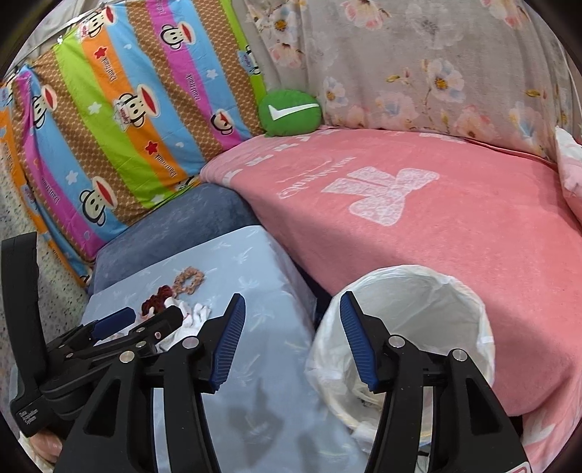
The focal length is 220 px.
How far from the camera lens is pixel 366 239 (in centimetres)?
38.4

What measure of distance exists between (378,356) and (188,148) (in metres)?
1.15

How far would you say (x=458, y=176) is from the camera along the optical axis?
43.6 centimetres

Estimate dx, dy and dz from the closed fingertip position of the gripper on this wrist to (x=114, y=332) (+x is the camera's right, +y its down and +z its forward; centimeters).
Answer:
(-17.5, 4.9, 2.7)

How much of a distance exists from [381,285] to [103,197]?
1116mm

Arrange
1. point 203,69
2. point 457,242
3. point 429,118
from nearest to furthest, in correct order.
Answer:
point 457,242, point 429,118, point 203,69

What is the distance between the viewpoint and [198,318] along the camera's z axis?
0.36m

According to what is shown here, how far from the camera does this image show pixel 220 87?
3.001ft

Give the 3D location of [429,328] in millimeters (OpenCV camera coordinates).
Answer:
(250, 153, 339)

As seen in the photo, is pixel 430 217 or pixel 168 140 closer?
pixel 430 217

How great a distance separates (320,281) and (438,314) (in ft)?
1.06

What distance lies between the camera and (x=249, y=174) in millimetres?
760

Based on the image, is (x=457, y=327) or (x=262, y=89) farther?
(x=262, y=89)

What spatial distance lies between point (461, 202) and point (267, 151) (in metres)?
0.81

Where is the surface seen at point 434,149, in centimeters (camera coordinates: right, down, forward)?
(46.4, -31.2, 58.5)

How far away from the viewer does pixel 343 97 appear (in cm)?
90.9

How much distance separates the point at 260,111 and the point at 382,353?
1337 millimetres

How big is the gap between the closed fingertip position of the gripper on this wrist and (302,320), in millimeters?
223

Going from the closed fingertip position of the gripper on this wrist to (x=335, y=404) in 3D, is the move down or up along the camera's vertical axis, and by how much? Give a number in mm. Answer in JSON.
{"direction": "down", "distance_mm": 141}

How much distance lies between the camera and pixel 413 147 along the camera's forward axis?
62.8cm

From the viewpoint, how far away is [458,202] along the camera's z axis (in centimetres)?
37.0

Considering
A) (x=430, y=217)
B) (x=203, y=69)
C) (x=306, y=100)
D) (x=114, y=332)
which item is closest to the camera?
(x=114, y=332)

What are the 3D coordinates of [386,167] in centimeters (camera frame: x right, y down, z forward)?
(26.0, -21.5, 56.1)

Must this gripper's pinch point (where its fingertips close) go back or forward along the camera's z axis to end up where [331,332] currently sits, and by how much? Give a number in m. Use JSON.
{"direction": "forward", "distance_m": 0.153}

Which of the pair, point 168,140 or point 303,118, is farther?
point 303,118

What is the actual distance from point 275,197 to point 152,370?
554 mm

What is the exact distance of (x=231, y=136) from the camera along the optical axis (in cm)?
108.8
